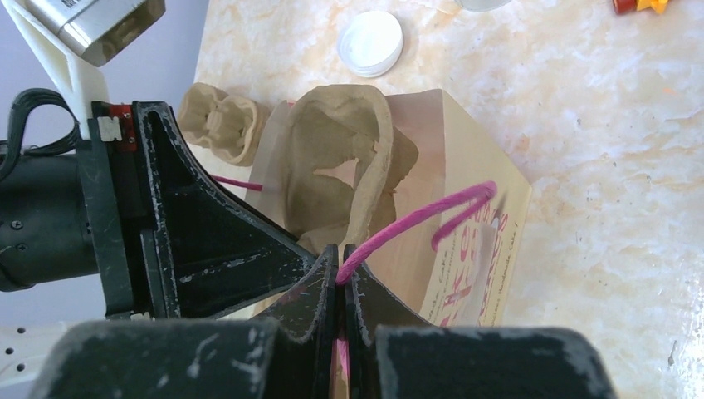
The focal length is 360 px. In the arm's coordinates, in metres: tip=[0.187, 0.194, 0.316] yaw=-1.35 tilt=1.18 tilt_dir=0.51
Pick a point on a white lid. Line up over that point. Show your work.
White lid: at (370, 41)
Where the gripper would land: (498, 271)
Offset right in the image ≈ -0.137 m
Offset up in the image ≈ 0.318 m
Image right, in the arm's axes = (cos(yaw), sin(yaw)) = (cos(-1.35), sin(-1.35)) = (0.219, -0.976)
Image up, in the arm's axes = (-sin(yaw), cos(yaw)) = (0.976, 0.219)
Move = offset right × image right + offset up × image up = -0.137 × (0.219, -0.976) + 0.318 × (0.976, 0.219) = (0.280, 0.203) m
New position = tip + move = (0.187, 0.194) + (0.280, 0.203) = (0.467, 0.397) m
Length of the move = √(0.280² + 0.203²) = 0.346 m
Lined up already (within 0.02 m)? 0.346 ≥ 0.02, so no
